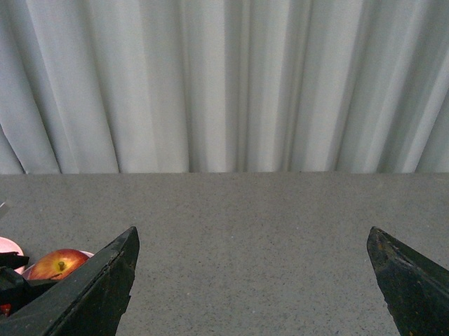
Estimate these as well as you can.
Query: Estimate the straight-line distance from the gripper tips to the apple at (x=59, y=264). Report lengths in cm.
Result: 33.6 centimeters
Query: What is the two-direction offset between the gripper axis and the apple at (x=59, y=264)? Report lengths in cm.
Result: 21.3 centimeters left; 20.3 centimeters down
